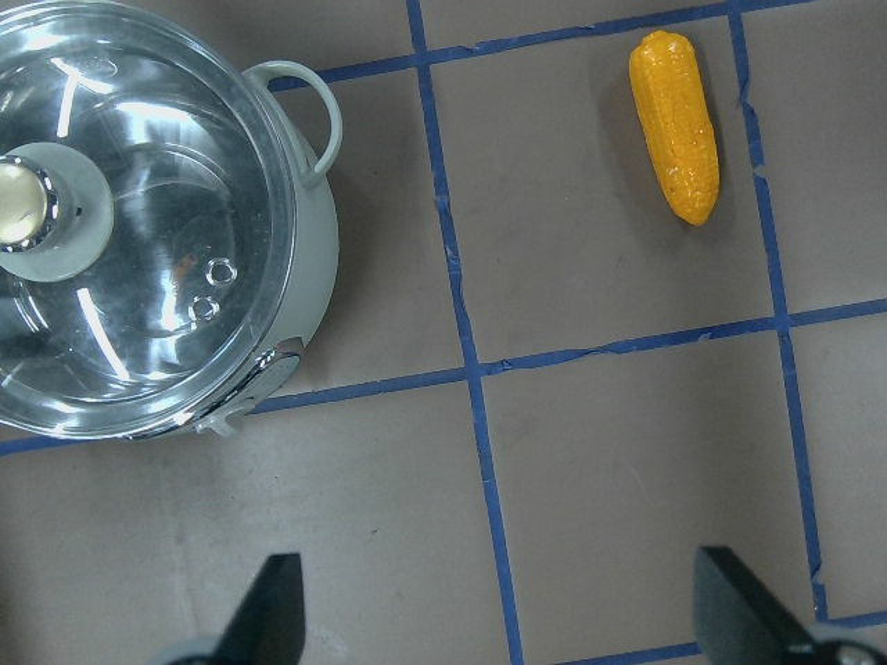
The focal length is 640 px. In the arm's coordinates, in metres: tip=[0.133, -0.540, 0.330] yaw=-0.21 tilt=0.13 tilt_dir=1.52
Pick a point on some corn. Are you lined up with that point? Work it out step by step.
Corn: pixel (663, 69)
Spot straight below the gripper: (473, 422)
Error right in the image ≈ 0.134 m
Error up in the image ≈ 0.244 m
Image right, in the arm's axes = (cos(yaw), sin(yaw)) = (cos(-0.21), sin(-0.21)) = (0.978, -0.208)
Image up, in the arm's axes = (-sin(yaw), cos(yaw)) = (0.208, 0.978)
Move = error right · image right + error up · image up = 0.134 · (0.978, -0.208) + 0.244 · (0.208, 0.978) = (0.182, 0.211) m
Target = tip + move = (0.133, -0.540) + (0.182, 0.211) = (0.315, -0.329) m
Length of the move = √(0.182² + 0.211²) = 0.279 m
Lined up (within 0.02 m)? 0.279 ≥ 0.02, so no
